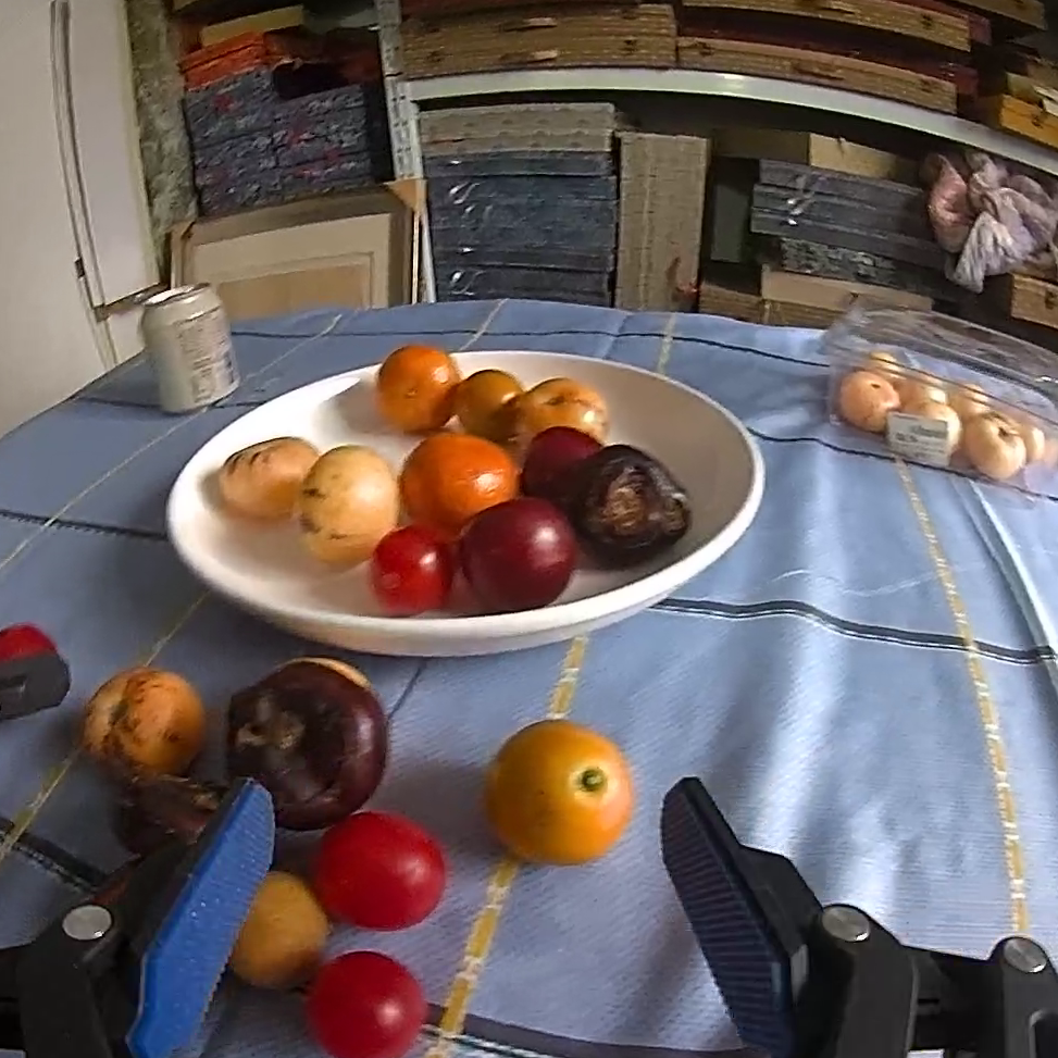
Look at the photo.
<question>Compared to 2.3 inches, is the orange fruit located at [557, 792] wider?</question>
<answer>no</answer>
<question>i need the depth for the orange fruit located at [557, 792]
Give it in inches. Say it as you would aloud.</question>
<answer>six inches</answer>
